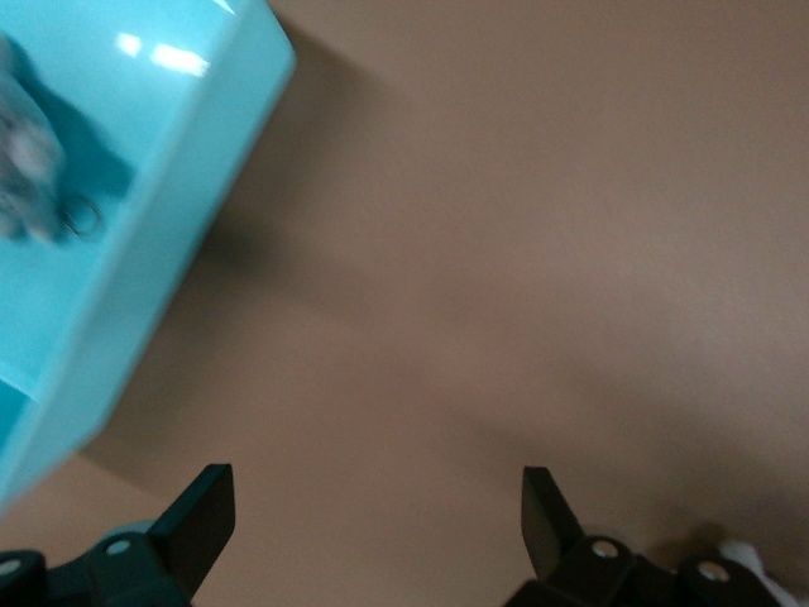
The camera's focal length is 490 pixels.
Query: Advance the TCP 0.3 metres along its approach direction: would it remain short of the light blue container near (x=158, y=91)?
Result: no
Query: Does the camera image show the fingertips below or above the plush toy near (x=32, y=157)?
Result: below
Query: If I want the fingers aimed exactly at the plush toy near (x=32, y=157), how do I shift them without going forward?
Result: left 0.197 metres, up 0.136 metres
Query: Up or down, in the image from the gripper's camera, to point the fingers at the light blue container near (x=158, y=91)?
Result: up
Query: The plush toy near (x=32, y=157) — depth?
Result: 0.267 metres
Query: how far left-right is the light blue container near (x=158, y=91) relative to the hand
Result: left 0.142 metres
